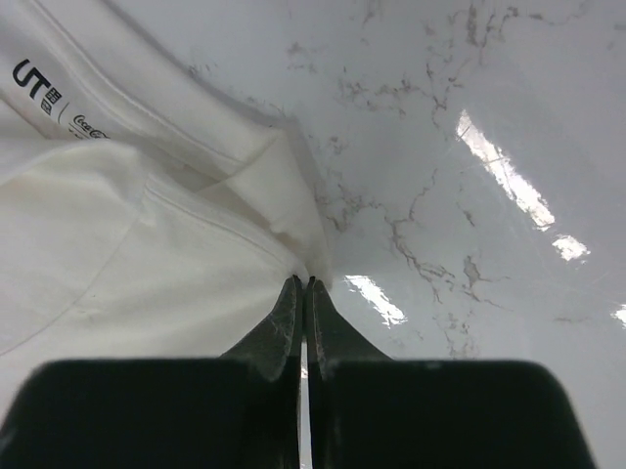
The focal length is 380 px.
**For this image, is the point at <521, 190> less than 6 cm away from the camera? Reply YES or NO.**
NO

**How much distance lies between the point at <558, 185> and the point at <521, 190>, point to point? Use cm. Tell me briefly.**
Around 1.1 cm.

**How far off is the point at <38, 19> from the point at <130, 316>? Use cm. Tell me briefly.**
Roughly 12.9 cm in a straight line.

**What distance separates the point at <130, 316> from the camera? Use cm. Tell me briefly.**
18.5 cm, roughly.

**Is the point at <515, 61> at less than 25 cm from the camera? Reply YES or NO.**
YES

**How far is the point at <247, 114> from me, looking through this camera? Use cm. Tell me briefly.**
Looks like 14.1 cm.

